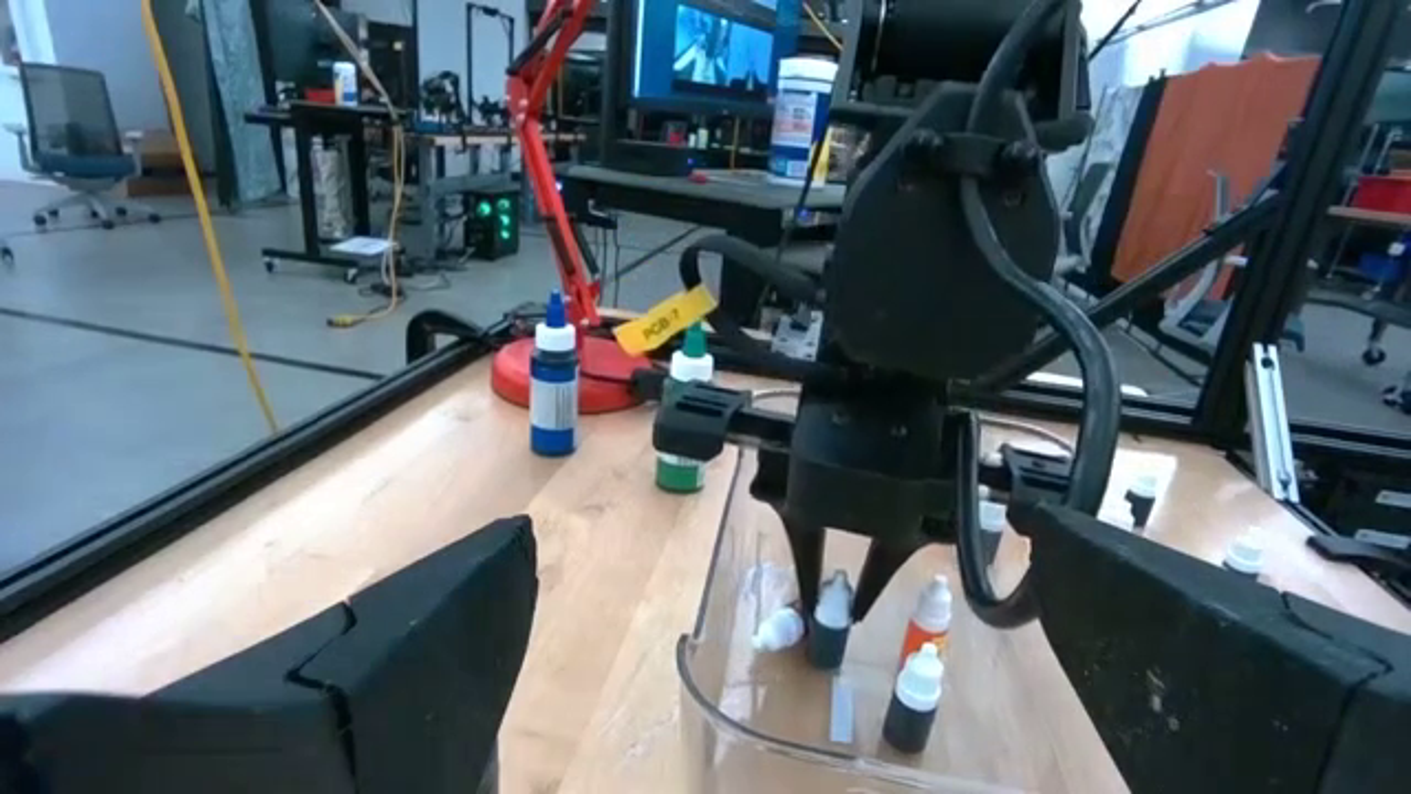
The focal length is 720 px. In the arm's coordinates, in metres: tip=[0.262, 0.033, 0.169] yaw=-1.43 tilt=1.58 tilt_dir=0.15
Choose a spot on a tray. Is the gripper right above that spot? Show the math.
Tray: at (728, 660)
Where the gripper would land: below the picture
Offset right in the picture ≈ 0.015 m
Offset up in the picture ≈ 0.184 m
Picture right, in the arm's axes = (cos(yaw), sin(yaw)) = (cos(-1.43), sin(-1.43)) = (0.140, -0.990)
Picture up, in the arm's axes = (-sin(yaw), cos(yaw)) = (0.990, 0.140)
Move = offset right × picture right + offset up × picture up = 0.015 × (0.140, -0.990) + 0.184 × (0.990, 0.140) = (0.184, 0.011) m
Goal = tip + move = (0.262, 0.033) + (0.184, 0.011) = (0.446, 0.044) m
Length of the move = √(0.184² + 0.011²) = 0.184 m
Lined up (within 0.02 m)? 0.184 ≥ 0.02, so no
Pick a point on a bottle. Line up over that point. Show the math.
Bottle: at (832, 623)
Where the gripper would land: below the picture
Offset right in the picture ≈ 0.060 m
Offset up in the picture ≈ 0.178 m
Picture right, in the arm's axes = (cos(yaw), sin(yaw)) = (cos(-1.43), sin(-1.43)) = (0.140, -0.990)
Picture up, in the arm's axes = (-sin(yaw), cos(yaw)) = (0.990, 0.140)
Move = offset right × picture right + offset up × picture up = 0.060 × (0.140, -0.990) + 0.178 × (0.990, 0.140) = (0.185, -0.034) m
Goal = tip + move = (0.262, 0.033) + (0.185, -0.034) = (0.447, -0.001) m
Length of the move = √(0.185² + (-0.034)²) = 0.188 m
Lined up before moving (within 0.02 m)? 0.188 ≥ 0.02, so no
